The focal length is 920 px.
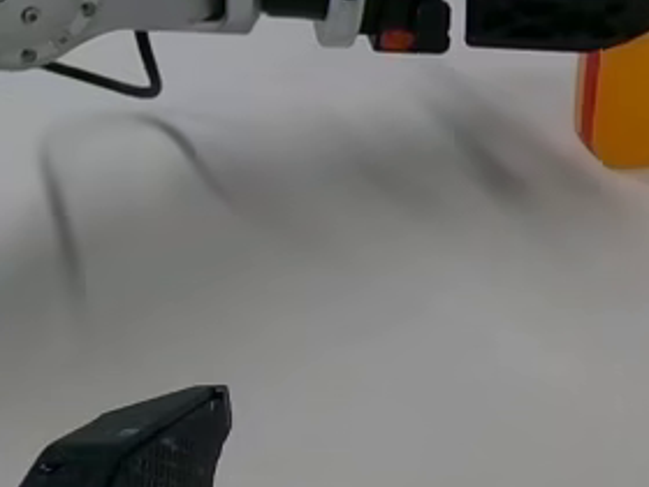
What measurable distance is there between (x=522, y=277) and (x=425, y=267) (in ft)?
0.11

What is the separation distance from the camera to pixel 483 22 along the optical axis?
300 mm

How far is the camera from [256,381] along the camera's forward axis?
0.933 ft

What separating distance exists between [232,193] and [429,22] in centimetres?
10.4

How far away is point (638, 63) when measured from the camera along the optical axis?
33.7 cm

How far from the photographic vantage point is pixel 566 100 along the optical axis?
1.365ft

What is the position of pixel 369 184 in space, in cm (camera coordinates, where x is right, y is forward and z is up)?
(1.9, 37.3, 2.3)

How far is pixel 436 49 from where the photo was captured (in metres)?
0.35

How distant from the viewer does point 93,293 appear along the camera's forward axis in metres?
0.33

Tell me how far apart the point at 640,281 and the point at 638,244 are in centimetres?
2.3

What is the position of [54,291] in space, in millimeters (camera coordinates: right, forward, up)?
(-95, 338, -18)

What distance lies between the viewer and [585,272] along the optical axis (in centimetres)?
31.4

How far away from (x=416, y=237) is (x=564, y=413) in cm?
10.2

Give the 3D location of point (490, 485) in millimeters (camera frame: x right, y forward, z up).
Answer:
(45, 240, -66)

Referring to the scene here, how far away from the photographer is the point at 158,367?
296mm

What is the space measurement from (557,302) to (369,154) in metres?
0.12

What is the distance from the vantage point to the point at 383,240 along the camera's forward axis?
34.1 cm

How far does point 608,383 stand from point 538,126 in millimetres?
163
